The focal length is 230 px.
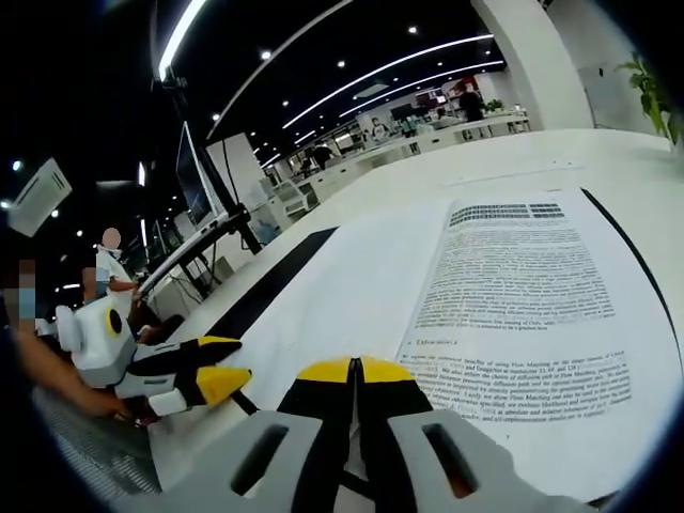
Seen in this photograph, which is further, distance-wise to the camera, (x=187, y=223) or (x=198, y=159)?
(x=187, y=223)

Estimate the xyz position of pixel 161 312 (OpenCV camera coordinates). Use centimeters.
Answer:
(-142.1, 37.7, 122.3)

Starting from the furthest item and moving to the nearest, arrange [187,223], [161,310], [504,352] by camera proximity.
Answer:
[187,223] > [161,310] > [504,352]

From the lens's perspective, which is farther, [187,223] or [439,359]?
[187,223]

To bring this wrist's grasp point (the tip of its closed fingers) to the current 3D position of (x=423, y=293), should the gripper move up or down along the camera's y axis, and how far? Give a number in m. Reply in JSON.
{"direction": "up", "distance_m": 0.040}

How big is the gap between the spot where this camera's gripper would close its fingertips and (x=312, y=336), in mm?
57

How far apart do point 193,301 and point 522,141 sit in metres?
2.11

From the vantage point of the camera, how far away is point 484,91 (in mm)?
3955

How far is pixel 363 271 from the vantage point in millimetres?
223

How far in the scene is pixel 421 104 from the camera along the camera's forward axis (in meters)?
3.80

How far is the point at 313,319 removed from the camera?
0.635 feet

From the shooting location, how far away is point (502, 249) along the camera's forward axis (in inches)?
5.80

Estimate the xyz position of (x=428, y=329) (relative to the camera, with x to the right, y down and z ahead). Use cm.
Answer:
(4.5, 4.0, 12.4)

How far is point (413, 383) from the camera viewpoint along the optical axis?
78mm

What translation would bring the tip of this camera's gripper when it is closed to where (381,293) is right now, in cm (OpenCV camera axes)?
(2.0, -3.7, 5.3)

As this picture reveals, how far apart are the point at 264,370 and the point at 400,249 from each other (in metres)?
0.17

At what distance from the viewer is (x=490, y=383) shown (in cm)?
7.7

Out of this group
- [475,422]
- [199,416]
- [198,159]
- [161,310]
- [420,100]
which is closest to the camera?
[475,422]

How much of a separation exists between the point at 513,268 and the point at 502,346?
0.210 feet

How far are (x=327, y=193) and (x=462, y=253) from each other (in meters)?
2.79

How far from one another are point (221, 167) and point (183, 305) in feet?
11.97

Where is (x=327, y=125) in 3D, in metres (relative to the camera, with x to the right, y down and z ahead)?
(-0.641, -3.737, 5.336)

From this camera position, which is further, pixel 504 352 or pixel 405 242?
pixel 405 242

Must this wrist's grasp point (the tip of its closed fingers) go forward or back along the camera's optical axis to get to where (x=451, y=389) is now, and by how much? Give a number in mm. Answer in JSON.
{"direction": "back", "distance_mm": 41}

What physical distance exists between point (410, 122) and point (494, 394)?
19.072 ft

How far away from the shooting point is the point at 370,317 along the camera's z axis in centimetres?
15.9

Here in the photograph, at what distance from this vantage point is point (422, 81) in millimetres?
4554
